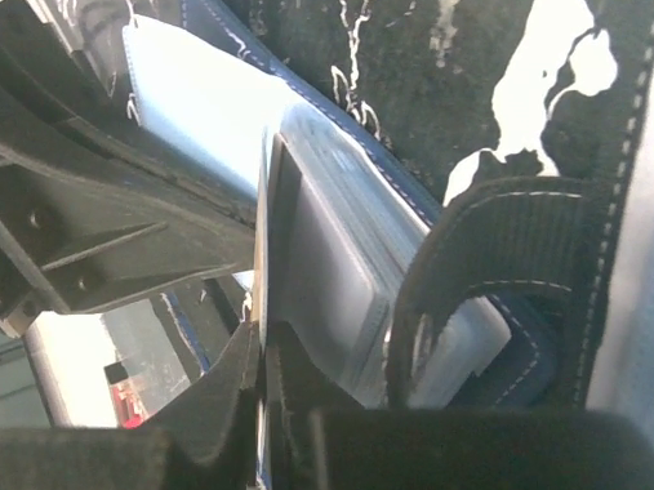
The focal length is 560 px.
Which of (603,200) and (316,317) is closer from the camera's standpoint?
(603,200)

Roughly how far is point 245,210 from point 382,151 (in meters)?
0.061

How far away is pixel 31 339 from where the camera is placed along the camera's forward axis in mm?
2289

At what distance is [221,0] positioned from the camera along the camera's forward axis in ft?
0.553

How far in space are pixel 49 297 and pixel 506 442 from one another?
7.57 inches

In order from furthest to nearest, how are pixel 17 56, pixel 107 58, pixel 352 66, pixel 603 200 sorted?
pixel 107 58 → pixel 17 56 → pixel 352 66 → pixel 603 200

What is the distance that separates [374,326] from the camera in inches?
4.57

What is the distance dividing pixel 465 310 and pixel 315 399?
0.120ft

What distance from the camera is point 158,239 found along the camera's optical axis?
181mm

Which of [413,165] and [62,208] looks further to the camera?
[62,208]

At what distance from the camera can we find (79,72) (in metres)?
0.186

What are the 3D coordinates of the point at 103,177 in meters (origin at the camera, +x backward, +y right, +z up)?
(-0.166, -0.069, 0.021)

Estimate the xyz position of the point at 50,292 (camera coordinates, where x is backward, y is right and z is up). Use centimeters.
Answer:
(-18.8, -9.7, -1.7)

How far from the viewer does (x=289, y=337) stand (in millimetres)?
124

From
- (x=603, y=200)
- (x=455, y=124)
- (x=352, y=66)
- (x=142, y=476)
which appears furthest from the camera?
(x=352, y=66)

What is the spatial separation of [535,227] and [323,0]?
0.242 feet

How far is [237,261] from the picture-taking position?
0.585 ft

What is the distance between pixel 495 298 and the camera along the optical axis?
4.27 inches

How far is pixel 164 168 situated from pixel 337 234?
0.263 feet

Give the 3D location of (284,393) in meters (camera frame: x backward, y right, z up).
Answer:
(-0.091, -0.007, -0.024)

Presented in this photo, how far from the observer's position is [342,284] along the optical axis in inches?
4.81

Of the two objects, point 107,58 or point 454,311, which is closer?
point 454,311

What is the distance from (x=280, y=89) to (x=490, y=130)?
0.063 m
